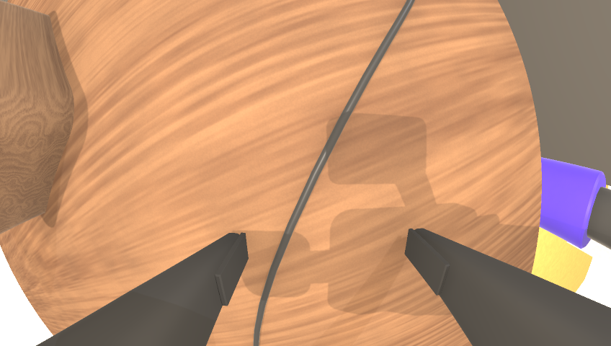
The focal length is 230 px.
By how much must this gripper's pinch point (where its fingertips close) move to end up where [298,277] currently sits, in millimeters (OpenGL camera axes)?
(-14, -18, -6)

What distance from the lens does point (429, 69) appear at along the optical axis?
0.085m

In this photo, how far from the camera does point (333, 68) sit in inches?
3.32

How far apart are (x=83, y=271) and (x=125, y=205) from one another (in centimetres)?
9.8

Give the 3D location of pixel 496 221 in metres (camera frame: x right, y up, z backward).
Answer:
(0.118, -0.030, -0.101)

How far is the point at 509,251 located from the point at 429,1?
0.548 ft

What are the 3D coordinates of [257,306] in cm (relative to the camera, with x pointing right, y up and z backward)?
(-2.6, -7.3, -10.6)

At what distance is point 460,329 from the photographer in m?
0.121

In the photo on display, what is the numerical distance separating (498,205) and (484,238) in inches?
0.85

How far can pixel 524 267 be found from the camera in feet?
0.371

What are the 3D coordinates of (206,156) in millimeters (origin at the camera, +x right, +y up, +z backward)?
(-42, 7, -90)

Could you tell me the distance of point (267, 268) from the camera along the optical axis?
0.331ft

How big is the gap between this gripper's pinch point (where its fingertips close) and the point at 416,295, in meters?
0.069

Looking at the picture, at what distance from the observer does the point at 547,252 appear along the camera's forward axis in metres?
1.179

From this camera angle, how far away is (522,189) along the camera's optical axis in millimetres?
98

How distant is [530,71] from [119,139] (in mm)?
631

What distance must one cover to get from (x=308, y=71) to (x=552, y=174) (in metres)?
0.294

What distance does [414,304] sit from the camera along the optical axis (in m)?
0.110

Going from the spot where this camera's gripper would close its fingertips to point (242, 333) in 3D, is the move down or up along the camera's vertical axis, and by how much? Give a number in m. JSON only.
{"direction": "down", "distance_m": 0.066}

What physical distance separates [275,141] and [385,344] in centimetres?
15.1

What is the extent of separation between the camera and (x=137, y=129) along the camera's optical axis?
8.6cm
